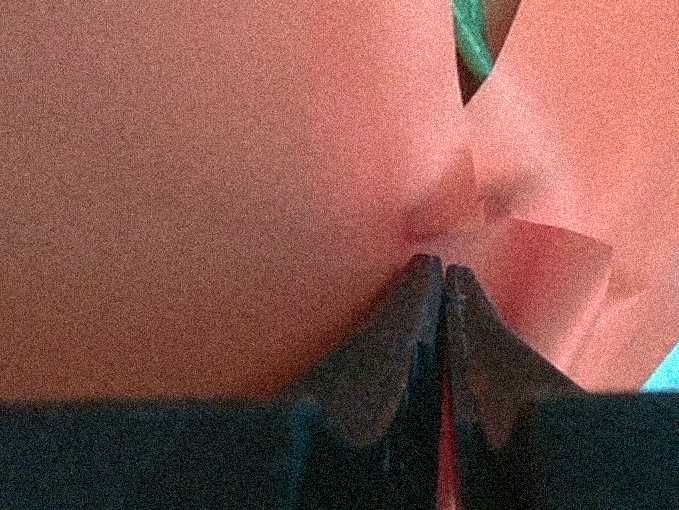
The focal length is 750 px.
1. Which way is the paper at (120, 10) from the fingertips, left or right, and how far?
Looks like 0.040 metres left.
